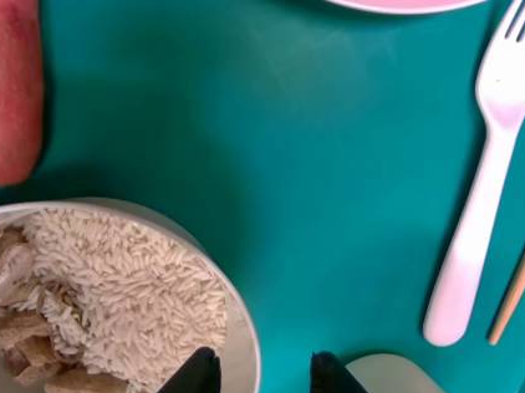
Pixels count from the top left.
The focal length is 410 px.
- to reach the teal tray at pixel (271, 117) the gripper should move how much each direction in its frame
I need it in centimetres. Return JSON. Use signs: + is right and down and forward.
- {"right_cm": 0, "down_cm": -4, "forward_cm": 9}
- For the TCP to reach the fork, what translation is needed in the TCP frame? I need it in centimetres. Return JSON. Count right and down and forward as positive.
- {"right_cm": 10, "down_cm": -6, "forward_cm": 10}
